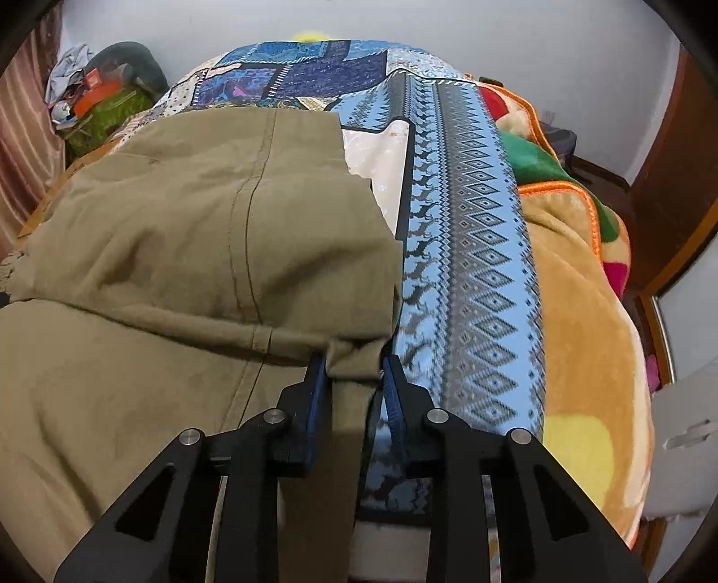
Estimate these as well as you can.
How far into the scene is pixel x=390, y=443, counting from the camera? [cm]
10.0
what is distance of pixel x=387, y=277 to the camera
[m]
0.124
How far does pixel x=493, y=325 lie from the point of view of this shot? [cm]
12.4
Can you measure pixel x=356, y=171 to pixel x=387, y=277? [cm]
11.2
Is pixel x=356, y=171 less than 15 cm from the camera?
No.
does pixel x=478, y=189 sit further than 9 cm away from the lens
Yes.
